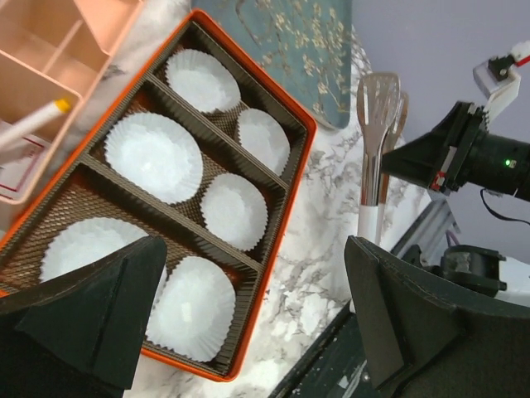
1. Pretend the robot grabs the white paper cup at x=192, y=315 and brings it to the peach organizer at x=37, y=33. Does the gripper carry it left or right in the frame? Format: JSON
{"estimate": "left"}
2. Which way, up or down in the image, would the white paper cup have to slide to end up at the peach organizer at x=37, y=33? Format: JSON
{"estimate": "up"}
